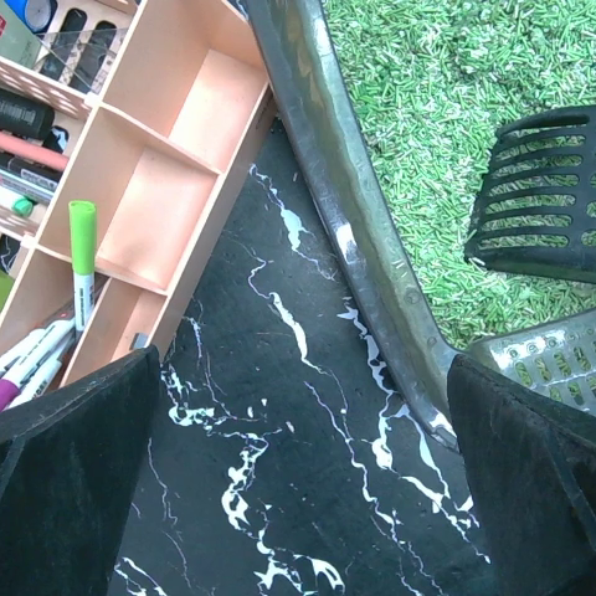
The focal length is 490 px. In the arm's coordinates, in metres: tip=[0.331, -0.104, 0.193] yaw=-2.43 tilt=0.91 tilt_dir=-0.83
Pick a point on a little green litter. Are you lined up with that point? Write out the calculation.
Little green litter: pixel (441, 71)
Spot straight below the gripper: (313, 339)
Gap right in the image ≈ 0.079 m
Gap up in the image ≈ 0.167 m
Image right, in the arm's axes = (cos(yaw), sin(yaw)) = (cos(-2.43), sin(-2.43)) = (-0.757, -0.653)
Image up, in the arm's axes = (-sin(yaw), cos(yaw)) = (0.653, -0.757)
Move = gap right * image right + gap up * image up = 0.079 * (-0.757, -0.653) + 0.167 * (0.653, -0.757) = (0.049, -0.178) m
Goal = tip + move = (0.331, -0.104) + (0.049, -0.178) = (0.380, -0.282) m
Length of the move = sqrt(0.049^2 + (-0.178)^2) = 0.185 m
Lined up (within 0.02 m)? 0.185 >= 0.02, so no
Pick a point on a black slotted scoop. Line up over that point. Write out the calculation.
Black slotted scoop: pixel (595, 193)
Spot straight below the gripper: (313, 339)
Gap right in the image ≈ 0.148 m
Gap up in the image ≈ 0.080 m
Image right, in the arm's axes = (cos(yaw), sin(yaw)) = (cos(-2.43), sin(-2.43)) = (-0.757, -0.653)
Image up, in the arm's axes = (-sin(yaw), cos(yaw)) = (0.653, -0.757)
Move = gap right * image right + gap up * image up = 0.148 * (-0.757, -0.653) + 0.080 * (0.653, -0.757) = (-0.060, -0.157) m
Goal = tip + move = (0.331, -0.104) + (-0.060, -0.157) = (0.271, -0.261) m
Length of the move = sqrt((-0.060)^2 + (-0.157)^2) = 0.168 m
Lined up already (within 0.02 m)? 0.168 >= 0.02, so no
